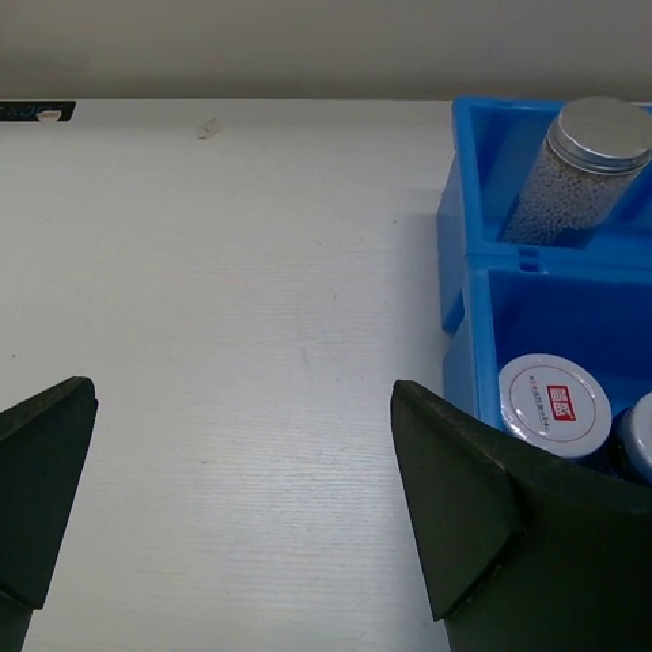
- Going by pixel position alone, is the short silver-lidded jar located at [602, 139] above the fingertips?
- Yes.
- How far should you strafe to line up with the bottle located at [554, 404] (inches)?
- Something like 6.5 inches to the right.
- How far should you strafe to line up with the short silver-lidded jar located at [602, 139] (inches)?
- Something like 8.1 inches to the right.
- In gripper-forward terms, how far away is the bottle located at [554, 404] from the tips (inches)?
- About 2.7 inches along the axis.
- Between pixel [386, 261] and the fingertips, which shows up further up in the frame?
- Pixel [386, 261] is further up in the frame.
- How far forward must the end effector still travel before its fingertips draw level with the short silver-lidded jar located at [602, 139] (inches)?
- Approximately 8.1 inches.
